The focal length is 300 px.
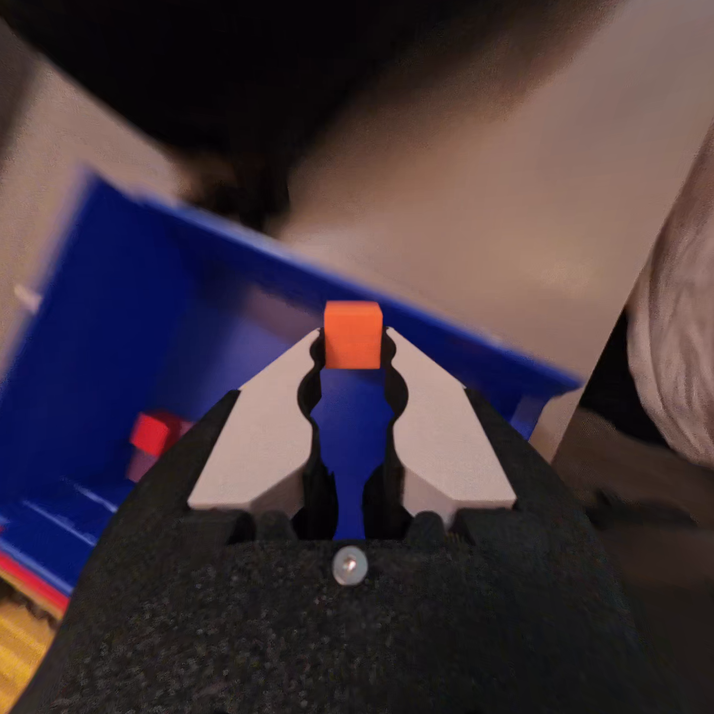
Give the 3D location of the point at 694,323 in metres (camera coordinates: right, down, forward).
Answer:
(0.313, -0.031, 0.278)

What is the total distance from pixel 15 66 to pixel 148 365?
337 mm

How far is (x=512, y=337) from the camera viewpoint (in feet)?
0.768

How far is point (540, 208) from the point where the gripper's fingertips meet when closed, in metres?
0.193

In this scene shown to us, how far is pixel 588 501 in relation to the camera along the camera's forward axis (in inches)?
41.65

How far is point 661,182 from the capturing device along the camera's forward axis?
0.224 metres

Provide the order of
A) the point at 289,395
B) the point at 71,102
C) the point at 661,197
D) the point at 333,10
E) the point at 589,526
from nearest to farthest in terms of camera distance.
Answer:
the point at 589,526 < the point at 289,395 < the point at 333,10 < the point at 661,197 < the point at 71,102

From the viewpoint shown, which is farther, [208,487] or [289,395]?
[289,395]

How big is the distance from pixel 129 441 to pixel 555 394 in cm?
32.6

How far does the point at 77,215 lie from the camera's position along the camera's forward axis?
0.169 m

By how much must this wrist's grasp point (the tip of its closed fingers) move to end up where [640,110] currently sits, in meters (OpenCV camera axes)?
(0.214, -0.172, 0.073)

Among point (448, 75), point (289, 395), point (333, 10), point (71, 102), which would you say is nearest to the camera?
point (289, 395)

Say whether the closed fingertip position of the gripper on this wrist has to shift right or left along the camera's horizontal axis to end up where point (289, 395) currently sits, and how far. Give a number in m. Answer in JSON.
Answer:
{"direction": "left", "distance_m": 0.020}

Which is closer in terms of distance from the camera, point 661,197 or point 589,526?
point 589,526

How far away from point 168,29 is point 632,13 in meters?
0.329

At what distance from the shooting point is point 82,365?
204 mm

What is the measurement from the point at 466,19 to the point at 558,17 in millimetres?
70

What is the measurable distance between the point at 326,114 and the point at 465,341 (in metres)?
0.229

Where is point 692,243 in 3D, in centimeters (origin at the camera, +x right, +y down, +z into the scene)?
(32.0, -10.8, 28.6)

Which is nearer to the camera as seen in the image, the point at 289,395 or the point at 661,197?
the point at 289,395

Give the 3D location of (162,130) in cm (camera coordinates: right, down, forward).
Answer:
(-14.7, -17.1, 22.6)

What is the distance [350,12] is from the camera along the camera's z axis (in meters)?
0.176

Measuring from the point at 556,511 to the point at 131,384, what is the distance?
0.290 metres

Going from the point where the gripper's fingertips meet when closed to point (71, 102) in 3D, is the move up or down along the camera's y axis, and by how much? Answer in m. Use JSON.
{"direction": "up", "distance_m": 0.229}

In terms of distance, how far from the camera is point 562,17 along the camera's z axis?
0.765 ft

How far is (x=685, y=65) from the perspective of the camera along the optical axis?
22.3 cm

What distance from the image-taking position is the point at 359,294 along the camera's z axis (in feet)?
0.504
